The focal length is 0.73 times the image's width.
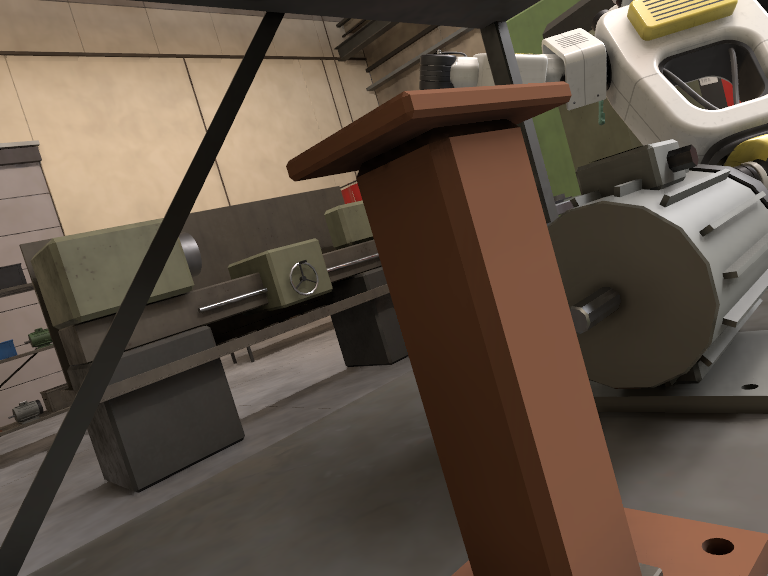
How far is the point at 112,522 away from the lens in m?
2.737

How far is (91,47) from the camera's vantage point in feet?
28.811

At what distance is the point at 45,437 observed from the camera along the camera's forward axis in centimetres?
583.4

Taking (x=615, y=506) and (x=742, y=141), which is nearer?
(x=615, y=506)

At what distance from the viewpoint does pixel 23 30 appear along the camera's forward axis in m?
8.182

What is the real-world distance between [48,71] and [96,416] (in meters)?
7.258

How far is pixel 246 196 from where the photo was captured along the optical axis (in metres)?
10.220

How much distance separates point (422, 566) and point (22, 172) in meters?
9.392

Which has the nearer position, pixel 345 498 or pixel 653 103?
pixel 345 498

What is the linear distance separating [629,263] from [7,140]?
9467mm

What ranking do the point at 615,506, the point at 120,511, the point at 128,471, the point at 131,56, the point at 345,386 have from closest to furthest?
the point at 615,506, the point at 120,511, the point at 128,471, the point at 345,386, the point at 131,56

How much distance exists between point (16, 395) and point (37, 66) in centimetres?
473.4

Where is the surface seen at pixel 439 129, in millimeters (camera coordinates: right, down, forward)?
(18, -52, 186)

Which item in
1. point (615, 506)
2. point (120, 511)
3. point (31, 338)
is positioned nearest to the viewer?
point (615, 506)

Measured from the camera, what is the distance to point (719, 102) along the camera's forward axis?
10.087 ft

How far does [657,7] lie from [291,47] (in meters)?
11.006

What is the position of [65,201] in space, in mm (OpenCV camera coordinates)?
(-4658, -1265, 8237)

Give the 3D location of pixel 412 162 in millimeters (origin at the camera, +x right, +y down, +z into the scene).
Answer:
(10, -42, 190)

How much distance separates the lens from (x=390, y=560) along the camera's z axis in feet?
1.020

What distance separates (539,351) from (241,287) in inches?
145.80

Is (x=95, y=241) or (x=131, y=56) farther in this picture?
(x=131, y=56)

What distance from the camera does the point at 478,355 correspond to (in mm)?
192

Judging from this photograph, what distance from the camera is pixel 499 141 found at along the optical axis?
19.9 cm
